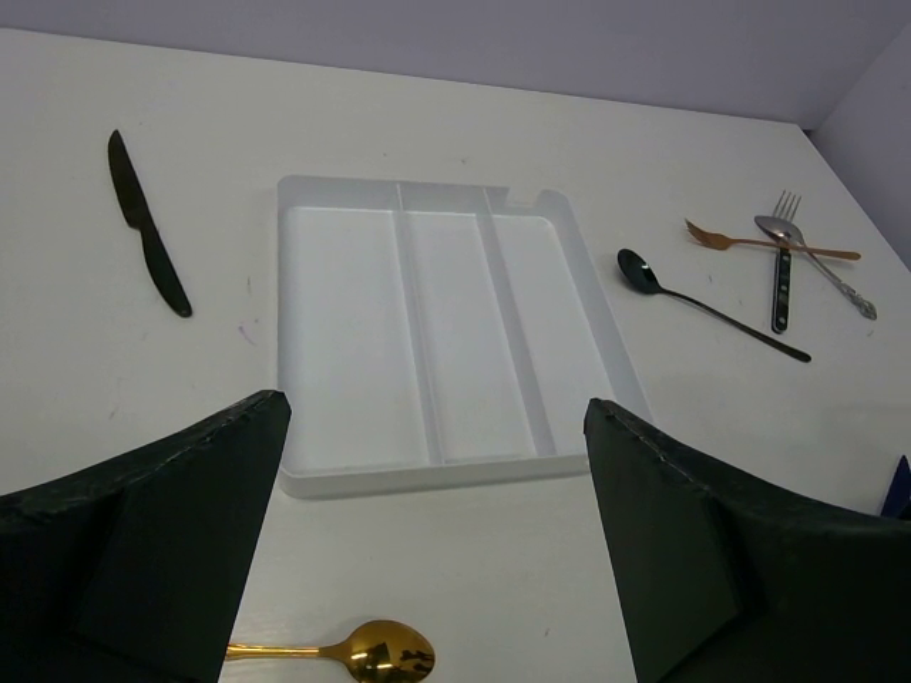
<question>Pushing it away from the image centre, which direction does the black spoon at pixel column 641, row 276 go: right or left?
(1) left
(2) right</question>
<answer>(2)</answer>
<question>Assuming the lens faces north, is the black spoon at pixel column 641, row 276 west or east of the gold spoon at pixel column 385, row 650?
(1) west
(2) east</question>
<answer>(2)</answer>
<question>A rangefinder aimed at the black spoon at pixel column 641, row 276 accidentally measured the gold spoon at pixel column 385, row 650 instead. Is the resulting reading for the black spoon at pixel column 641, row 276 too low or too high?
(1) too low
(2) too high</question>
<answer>(1)</answer>
